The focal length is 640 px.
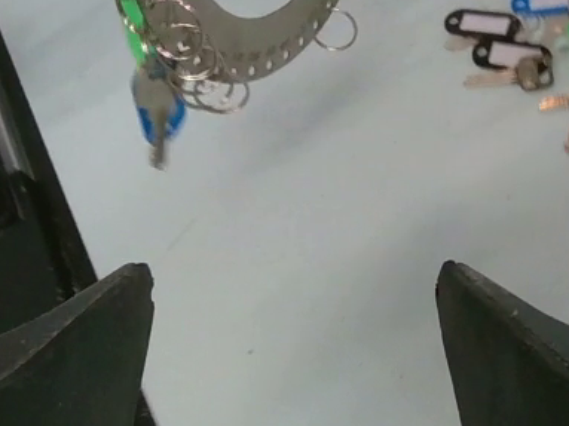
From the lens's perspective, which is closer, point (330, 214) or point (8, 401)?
point (8, 401)

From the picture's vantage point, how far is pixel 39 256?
42.9 cm

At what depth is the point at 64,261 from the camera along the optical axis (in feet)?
1.42

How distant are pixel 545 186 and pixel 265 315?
0.18 metres

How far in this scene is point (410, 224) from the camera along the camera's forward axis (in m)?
0.37

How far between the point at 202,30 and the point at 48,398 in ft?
0.56

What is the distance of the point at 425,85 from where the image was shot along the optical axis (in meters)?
0.41

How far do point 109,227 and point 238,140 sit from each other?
10.4cm

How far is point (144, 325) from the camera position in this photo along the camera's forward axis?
0.14 m

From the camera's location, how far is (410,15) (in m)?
0.43

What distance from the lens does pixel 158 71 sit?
0.24 meters

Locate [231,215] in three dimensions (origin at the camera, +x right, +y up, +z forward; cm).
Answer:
(-3.4, -0.2, 40.7)

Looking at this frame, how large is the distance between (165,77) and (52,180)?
0.26 m

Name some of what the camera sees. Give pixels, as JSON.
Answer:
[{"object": "ring", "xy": [256, 49]}]

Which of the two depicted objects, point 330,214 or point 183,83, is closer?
point 183,83

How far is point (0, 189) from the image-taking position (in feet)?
1.50

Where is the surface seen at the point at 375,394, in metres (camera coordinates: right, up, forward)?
(0.048, -0.095, 0.336)

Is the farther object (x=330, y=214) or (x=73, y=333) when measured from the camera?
(x=330, y=214)
